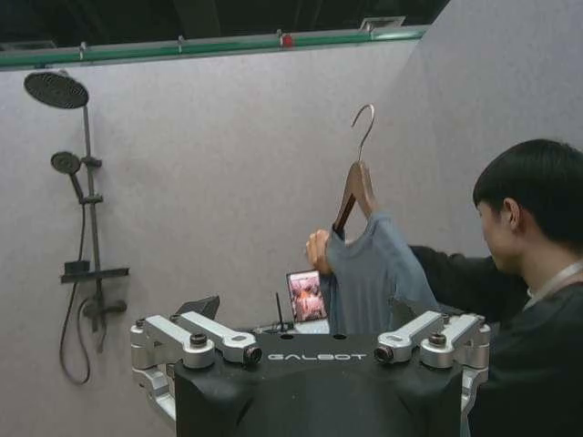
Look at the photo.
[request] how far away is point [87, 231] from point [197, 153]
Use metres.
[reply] about 0.66 m
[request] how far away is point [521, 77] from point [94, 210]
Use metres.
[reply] about 1.92 m
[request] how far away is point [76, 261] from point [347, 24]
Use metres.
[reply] about 4.79 m
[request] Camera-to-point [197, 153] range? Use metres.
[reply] about 1.83 m
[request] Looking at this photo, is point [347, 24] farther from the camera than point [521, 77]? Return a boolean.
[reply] true
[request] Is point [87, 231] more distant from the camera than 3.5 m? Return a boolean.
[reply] false
